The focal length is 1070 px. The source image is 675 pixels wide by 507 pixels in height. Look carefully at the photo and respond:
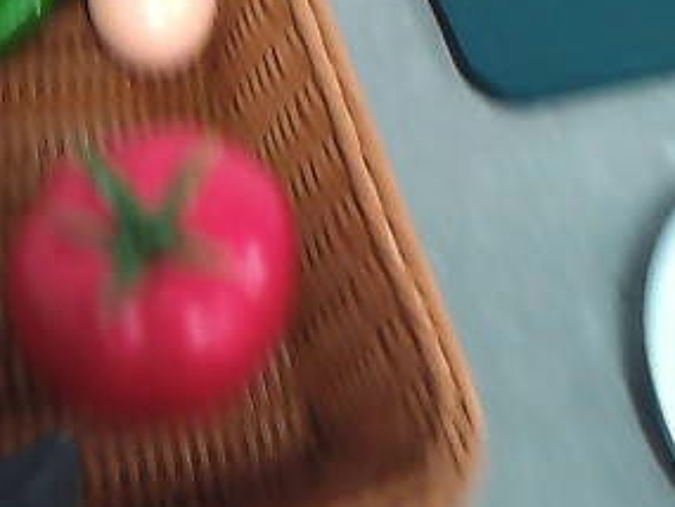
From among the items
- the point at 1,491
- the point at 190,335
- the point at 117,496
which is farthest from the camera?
the point at 117,496

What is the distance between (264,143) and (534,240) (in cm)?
10.9

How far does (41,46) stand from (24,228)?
0.371 feet

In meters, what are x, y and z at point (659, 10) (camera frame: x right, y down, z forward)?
(0.141, -0.106, 0.456)

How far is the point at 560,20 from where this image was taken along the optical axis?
444 millimetres

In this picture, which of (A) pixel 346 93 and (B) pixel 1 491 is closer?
(B) pixel 1 491

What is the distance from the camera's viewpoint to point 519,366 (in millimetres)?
377

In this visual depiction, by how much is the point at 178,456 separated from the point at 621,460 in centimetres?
14.9

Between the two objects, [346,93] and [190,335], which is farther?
[346,93]

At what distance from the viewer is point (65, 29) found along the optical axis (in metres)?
0.392

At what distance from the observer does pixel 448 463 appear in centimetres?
29.1

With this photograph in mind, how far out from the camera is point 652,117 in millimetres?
436

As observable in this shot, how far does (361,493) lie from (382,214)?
0.082 metres

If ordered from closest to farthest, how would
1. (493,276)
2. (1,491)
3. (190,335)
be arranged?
(1,491), (190,335), (493,276)

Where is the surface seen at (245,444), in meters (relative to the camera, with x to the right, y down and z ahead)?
(-0.029, 0.060, 0.345)

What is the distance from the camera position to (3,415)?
0.335 metres

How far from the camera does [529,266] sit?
15.58 inches

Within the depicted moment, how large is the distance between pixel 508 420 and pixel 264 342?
0.350 ft

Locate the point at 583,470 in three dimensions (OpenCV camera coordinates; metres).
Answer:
(0.084, 0.074, 0.364)

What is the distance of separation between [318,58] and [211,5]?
2.13 inches

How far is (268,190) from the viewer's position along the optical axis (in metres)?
0.306

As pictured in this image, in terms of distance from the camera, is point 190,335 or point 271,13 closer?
point 190,335

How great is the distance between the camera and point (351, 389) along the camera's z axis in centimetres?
33.2
